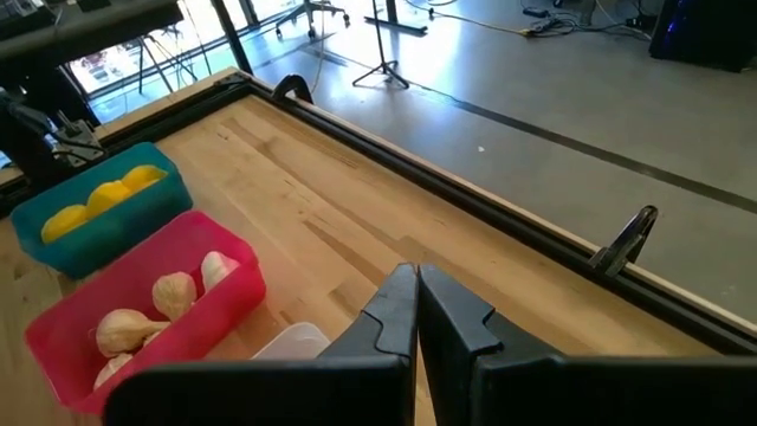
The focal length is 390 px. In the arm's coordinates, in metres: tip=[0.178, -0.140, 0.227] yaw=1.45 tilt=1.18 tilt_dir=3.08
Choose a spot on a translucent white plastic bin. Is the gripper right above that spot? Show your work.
Translucent white plastic bin: pixel (301, 342)
Spot straight below the gripper: below the picture
Gap right in the picture ≈ -0.105 m
Gap up in the picture ≈ 0.085 m
Picture right, in the arm's axes = (cos(yaw), sin(yaw)) = (cos(1.45), sin(1.45)) = (0.121, 0.993)
Picture up, in the arm's axes = (-sin(yaw), cos(yaw)) = (-0.993, 0.121)
Move = gap right * picture right + gap up * picture up = -0.105 * (0.121, 0.993) + 0.085 * (-0.993, 0.121) = (-0.097, -0.094) m
Goal = tip + move = (0.178, -0.140) + (-0.097, -0.094) = (0.081, -0.234) m
Distance to move = sqrt((-0.097)^2 + (-0.094)^2) = 0.135 m
Lined up (within 0.02 m)? 0.135 >= 0.02, so no
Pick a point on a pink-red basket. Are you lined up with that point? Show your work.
Pink-red basket: pixel (172, 252)
Spot straight below the gripper: below the picture
Gap right in the picture ≈ -0.283 m
Gap up in the picture ≈ 0.215 m
Picture right, in the arm's axes = (cos(yaw), sin(yaw)) = (cos(1.45), sin(1.45)) = (0.121, 0.993)
Picture up, in the arm's axes = (-sin(yaw), cos(yaw)) = (-0.993, 0.121)
Move = gap right * picture right + gap up * picture up = -0.283 * (0.121, 0.993) + 0.215 * (-0.993, 0.121) = (-0.248, -0.255) m
Goal = tip + move = (0.178, -0.140) + (-0.248, -0.255) = (-0.070, -0.395) m
Distance to move = sqrt((-0.248)^2 + (-0.255)^2) = 0.356 m
Lined up (within 0.02 m)? 0.356 >= 0.02, so no
